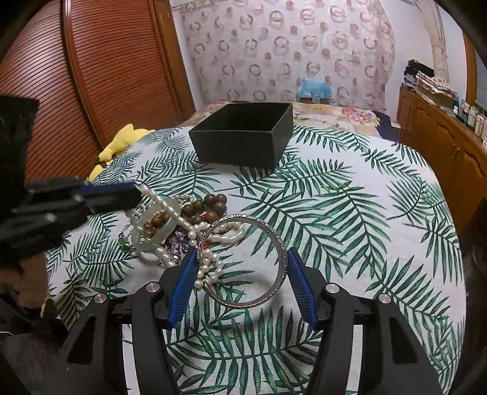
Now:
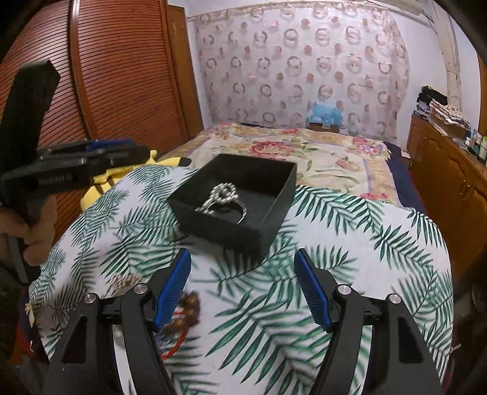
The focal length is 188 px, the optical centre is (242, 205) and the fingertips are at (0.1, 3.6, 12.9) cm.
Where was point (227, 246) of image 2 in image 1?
[242, 165]
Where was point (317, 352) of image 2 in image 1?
[337, 228]
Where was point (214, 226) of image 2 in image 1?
[231, 141]
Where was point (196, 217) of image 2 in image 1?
[216, 139]
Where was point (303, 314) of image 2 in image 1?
[316, 200]
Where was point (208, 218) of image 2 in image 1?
[227, 134]
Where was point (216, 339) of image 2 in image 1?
[245, 229]
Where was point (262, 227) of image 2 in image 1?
[272, 134]
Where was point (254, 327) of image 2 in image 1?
[277, 213]
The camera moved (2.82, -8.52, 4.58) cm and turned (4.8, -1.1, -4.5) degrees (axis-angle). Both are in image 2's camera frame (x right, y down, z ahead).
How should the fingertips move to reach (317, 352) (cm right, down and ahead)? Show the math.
Match in image 1: (337, 228)
Lens distortion: too large to triangulate
Estimated depth ≈ 11.7 cm
Right of the camera ≈ 6.5 cm
Down from the camera ≈ 13.0 cm
From the fingertips = (right, down, depth) - fingertips = (6.5, 13.0, 11.7) - (0.1, 3.6, 12.9) = (6.4, 9.4, -1.2) cm
Between the fingers? no
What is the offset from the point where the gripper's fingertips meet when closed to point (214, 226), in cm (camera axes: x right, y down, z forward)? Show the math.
Match in image 1: (231, 141)
Lens distortion: small
Corrected for the turn = (231, 141) rotated by (-4.8, 1.1, 4.5) degrees = (239, 158)
Shift in y = 158 - 226 = -68 px
Pixels from centre = 158 - 205 = -47 px
Depth = (focal length * move down - pixels from centre * move ahead) / shift = (188 * (-8.52) - (-47) * 4.58) / (-68) = (-1601.76 - (-215.26)) / (-68) = -1386.5 / (-68) = 20.4 cm
Right of the camera ≈ -3.1 cm
Down from the camera ≈ 2.4 cm
From the fingertips = (right, down, depth) - fingertips = (-3.1, 2.4, 20.4) - (0.1, 3.6, 12.9) = (-3.2, -1.2, 7.5) cm
Between the fingers? no
